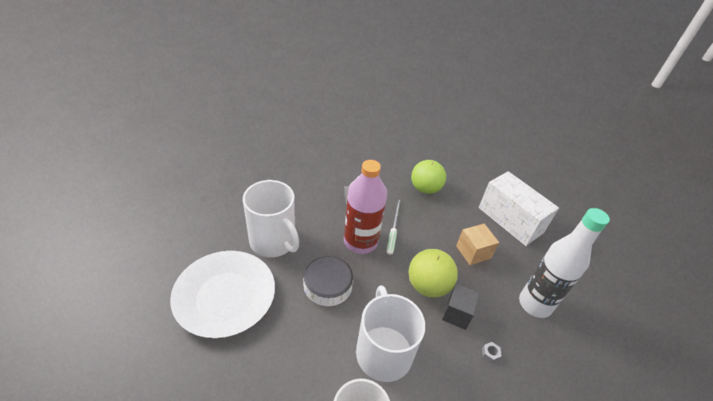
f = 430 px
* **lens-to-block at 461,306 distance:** 0.693 meters
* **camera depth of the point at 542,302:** 0.719 meters
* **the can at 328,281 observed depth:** 0.723 meters
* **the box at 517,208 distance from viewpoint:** 0.839 meters
